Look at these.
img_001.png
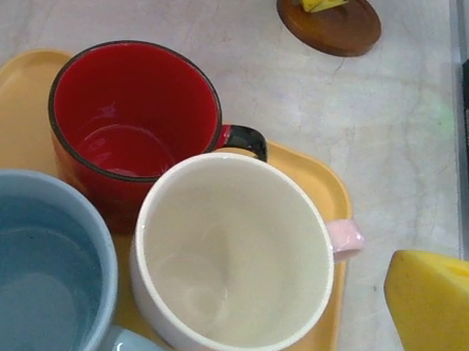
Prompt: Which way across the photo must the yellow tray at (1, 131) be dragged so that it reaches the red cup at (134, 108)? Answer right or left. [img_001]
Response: right

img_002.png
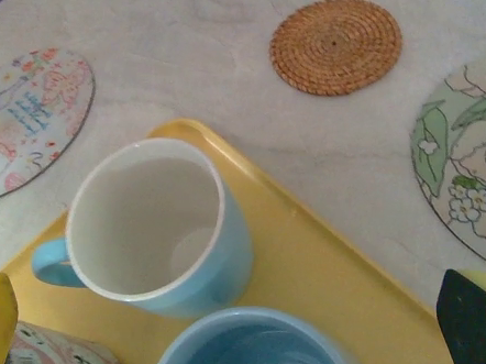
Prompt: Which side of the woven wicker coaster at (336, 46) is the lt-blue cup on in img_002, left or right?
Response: left

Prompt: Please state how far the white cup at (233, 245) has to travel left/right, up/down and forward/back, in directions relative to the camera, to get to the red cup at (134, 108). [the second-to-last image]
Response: 0.060 metres to the left, 0.078 metres up, 0.043 metres forward

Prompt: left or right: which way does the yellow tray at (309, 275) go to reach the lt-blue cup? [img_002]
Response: left

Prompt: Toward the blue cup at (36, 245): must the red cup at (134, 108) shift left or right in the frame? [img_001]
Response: left

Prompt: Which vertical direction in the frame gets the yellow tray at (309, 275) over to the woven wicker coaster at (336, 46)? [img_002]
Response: up

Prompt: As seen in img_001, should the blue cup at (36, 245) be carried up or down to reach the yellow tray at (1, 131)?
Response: up

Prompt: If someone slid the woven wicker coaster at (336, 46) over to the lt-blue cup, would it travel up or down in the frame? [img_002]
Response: down

